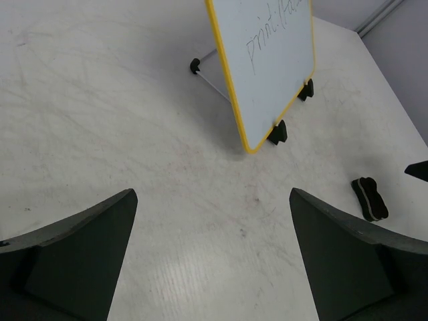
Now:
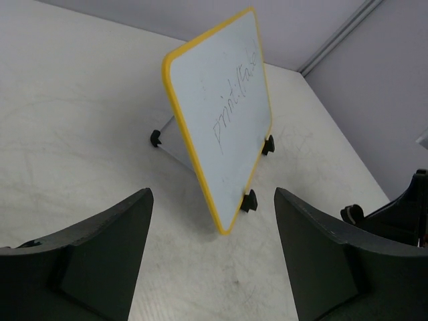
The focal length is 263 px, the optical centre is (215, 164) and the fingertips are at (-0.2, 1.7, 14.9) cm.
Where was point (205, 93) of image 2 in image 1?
[240, 6]
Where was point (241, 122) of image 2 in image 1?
[277, 52]
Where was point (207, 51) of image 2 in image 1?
out of view
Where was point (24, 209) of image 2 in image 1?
[79, 100]
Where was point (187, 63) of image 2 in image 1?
out of view
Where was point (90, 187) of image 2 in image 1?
[133, 95]
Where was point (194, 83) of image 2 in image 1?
out of view
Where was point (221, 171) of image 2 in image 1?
[250, 89]
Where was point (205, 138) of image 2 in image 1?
[237, 49]
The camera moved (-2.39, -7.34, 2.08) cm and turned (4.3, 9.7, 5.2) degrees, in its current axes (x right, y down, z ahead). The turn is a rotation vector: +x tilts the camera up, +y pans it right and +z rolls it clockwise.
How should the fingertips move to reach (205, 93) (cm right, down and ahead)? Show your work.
Match in image 1: (240, 6)
Lens distortion: small
Without the rotation = (240, 6) rotated by (-4.3, -9.7, -5.2) degrees = (182, 32)
Parallax in y = 32 − 93 = -61 px
Pixels from centre = 32 − 164 = -132 px
Depth = (focal length × move down − pixels from centre × move ahead) ÷ parallax = (263 × (-7.34) − (-132) × 2.08) ÷ (-61) = (-1930.42 − (-274.56)) ÷ (-61) = -1655.86 ÷ (-61) = 27.1 cm
Right of the camera = (x − centre x) × depth ÷ focal length = (205 − 215) × 27.1 ÷ 263 = -1.0 cm
Down from the camera = (y − centre y) × depth ÷ focal length = (93 − 164) × 27.1 ÷ 263 = -7.3 cm
Offset = (right, down, depth) − fingertips = (-1.0, -7.3, 27.1) − (-0.2, 1.7, 14.9) = (-0.8, -9.0, 12.2) cm
Is that point where the fingertips would close? no
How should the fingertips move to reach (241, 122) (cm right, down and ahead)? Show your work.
Match in image 1: (277, 52)
Lens distortion: small
Without the rotation = (277, 52) rotated by (-4.3, -9.7, -5.2) degrees = (221, 74)
Parallax in y = 74 − 122 = -48 px
Pixels from centre = 74 − 164 = -90 px
Depth = (focal length × move down − pixels from centre × move ahead) ÷ parallax = (263 × (-7.34) − (-90) × 2.08) ÷ (-48) = (-1930.42 − (-187.2)) ÷ (-48) = -1743.22 ÷ (-48) = 36.3 cm
Right of the camera = (x − centre x) × depth ÷ focal length = (241 − 215) × 36.3 ÷ 263 = 3.6 cm
Down from the camera = (y − centre y) × depth ÷ focal length = (122 − 164) × 36.3 ÷ 263 = -5.8 cm
Offset = (right, down, depth) − fingertips = (3.6, -5.8, 36.3) − (-0.2, 1.7, 14.9) = (3.8, -7.5, 21.4) cm
Is that point where the fingertips would close? no
